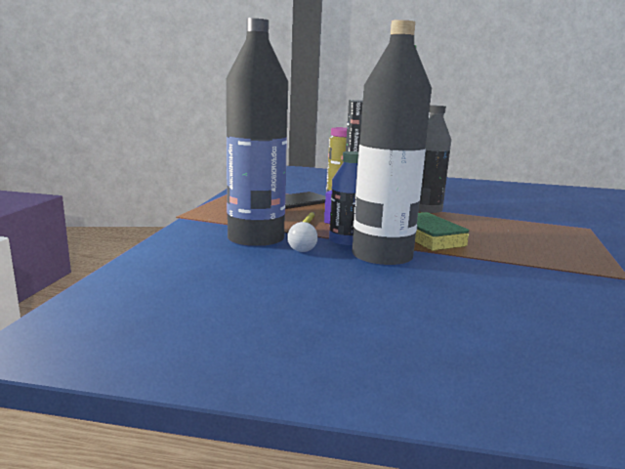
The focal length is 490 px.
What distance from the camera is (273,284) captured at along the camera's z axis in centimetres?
59.6

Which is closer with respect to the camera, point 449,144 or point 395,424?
point 395,424

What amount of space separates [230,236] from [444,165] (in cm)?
44.0

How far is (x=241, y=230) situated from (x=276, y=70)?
22.8cm

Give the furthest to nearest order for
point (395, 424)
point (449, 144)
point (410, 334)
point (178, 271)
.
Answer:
point (449, 144) > point (178, 271) > point (410, 334) > point (395, 424)

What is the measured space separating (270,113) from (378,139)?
0.154 metres

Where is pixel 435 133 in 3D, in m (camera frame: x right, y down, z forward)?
(0.227, -0.187, 0.910)

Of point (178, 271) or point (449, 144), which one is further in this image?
point (449, 144)

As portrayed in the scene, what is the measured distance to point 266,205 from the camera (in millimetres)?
707

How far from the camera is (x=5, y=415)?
58.88 inches

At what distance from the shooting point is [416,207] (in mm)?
666

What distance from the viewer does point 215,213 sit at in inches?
34.67

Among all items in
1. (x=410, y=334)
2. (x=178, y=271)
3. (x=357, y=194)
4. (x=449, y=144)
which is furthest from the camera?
(x=449, y=144)

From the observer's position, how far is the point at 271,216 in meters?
0.717

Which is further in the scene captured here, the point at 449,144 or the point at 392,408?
the point at 449,144

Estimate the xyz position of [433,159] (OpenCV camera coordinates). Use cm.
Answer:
(22.6, -14.0, 91.9)

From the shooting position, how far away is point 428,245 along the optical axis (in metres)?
0.738

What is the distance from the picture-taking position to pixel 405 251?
67.4 cm

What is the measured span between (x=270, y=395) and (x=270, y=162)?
379 mm

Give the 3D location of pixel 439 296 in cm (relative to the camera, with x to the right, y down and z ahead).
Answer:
(15.1, 7.4, 58.3)

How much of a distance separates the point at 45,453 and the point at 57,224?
134.4cm

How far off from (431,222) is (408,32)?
29.6cm

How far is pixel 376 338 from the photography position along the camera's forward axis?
1.581 ft
